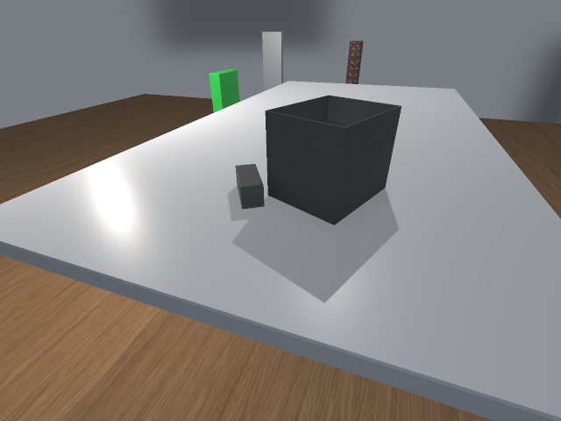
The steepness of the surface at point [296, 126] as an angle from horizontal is 90°.
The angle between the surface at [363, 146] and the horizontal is 90°.
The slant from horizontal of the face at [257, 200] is 90°.
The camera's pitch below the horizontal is 31°.
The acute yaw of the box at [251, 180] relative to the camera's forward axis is 12°.
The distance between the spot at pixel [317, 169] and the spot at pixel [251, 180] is 5 in.
